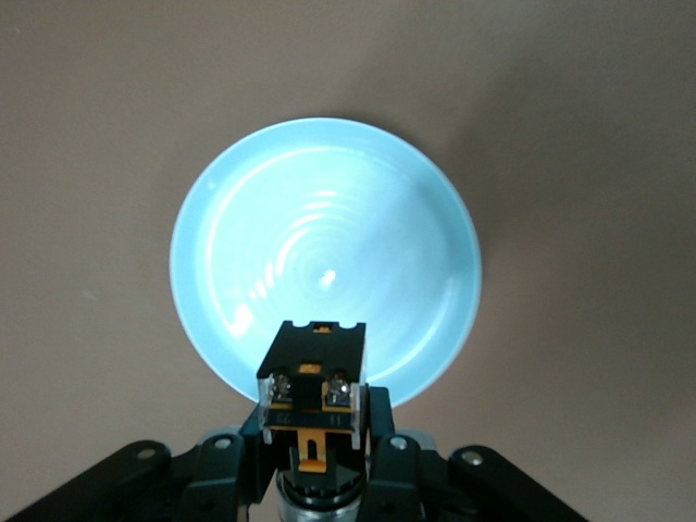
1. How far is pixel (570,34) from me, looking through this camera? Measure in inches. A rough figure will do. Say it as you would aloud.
nine inches
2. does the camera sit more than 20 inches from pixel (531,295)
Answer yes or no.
no
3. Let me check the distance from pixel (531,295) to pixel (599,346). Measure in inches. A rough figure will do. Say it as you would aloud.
two inches
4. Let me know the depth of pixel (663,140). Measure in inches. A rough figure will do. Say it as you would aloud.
nine inches
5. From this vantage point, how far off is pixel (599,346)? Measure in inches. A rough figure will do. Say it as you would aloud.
ten inches
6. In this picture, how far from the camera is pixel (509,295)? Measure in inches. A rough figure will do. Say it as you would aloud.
ten inches
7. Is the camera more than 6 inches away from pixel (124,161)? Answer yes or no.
yes
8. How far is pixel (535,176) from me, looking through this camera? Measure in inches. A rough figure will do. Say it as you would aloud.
ten inches
